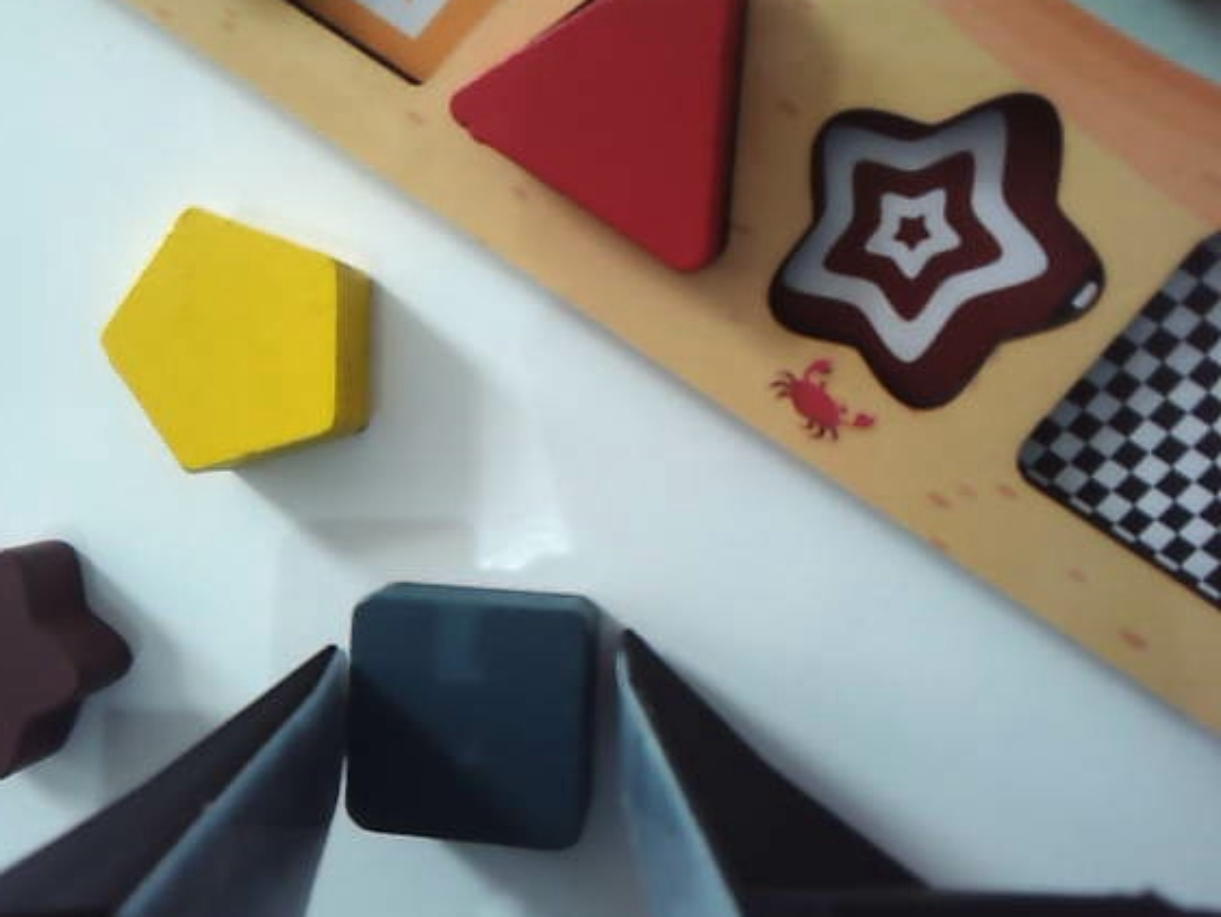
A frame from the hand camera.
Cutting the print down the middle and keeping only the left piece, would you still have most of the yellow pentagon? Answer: Yes.
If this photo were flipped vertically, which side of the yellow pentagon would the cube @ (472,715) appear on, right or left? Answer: Right.
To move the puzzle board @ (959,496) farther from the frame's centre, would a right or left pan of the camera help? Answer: Left.
